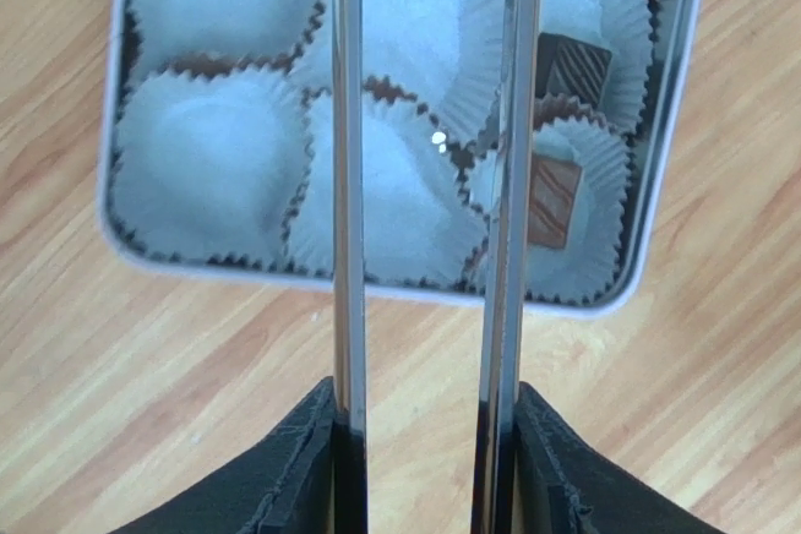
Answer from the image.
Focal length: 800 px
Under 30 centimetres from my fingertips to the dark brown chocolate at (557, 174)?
yes
